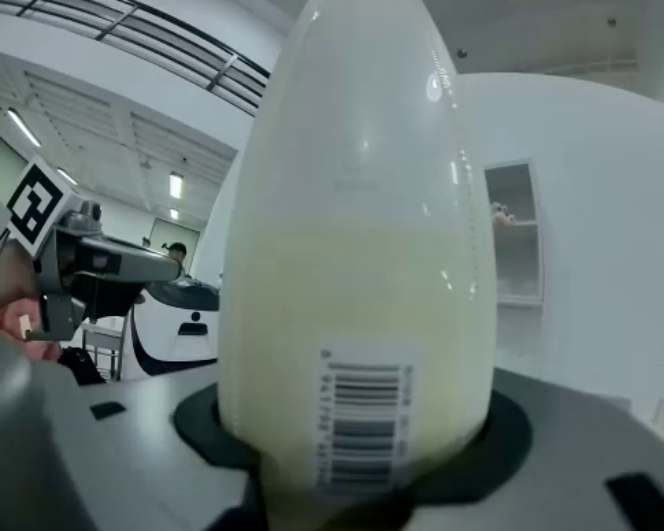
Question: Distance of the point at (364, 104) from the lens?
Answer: ~6.8 centimeters

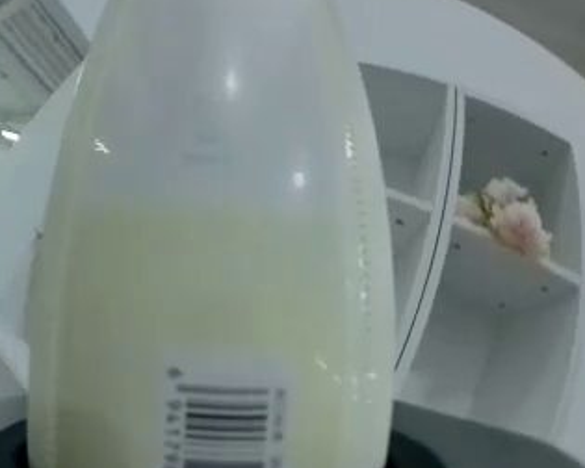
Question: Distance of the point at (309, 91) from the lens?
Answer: ~8.3 centimeters

